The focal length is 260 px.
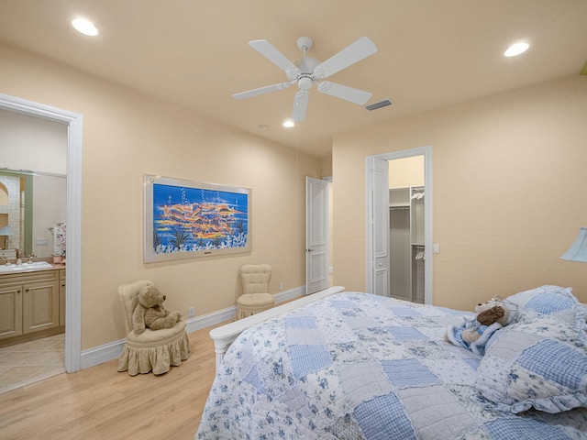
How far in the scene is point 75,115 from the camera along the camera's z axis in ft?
7.93

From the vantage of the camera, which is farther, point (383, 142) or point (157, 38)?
point (383, 142)

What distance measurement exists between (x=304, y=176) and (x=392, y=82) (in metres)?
2.64

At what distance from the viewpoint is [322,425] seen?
1.13 metres

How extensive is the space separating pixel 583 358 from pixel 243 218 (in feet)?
11.5

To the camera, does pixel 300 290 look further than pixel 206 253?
Yes

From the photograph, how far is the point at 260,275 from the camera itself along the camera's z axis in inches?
154

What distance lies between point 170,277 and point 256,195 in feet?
5.71

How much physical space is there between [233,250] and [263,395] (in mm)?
2602

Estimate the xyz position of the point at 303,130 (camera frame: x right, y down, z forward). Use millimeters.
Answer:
(146, -1359, 3969)

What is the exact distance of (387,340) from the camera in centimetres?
156

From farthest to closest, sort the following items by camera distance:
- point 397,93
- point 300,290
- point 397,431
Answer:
point 300,290
point 397,93
point 397,431

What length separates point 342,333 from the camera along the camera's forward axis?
166 centimetres

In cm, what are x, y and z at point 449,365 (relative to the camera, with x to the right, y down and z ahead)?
(78, 72, 130)

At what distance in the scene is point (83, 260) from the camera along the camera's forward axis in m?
2.46

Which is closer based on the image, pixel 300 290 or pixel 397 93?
pixel 397 93

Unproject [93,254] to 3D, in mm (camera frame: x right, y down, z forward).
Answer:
(-1935, 332, 2521)

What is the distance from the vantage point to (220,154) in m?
3.68

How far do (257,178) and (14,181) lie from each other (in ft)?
10.2

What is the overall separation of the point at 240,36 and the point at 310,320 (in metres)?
2.19

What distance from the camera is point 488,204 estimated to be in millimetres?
2916

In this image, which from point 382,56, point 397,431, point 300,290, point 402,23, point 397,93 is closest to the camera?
point 397,431

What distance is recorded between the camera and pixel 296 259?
489 centimetres
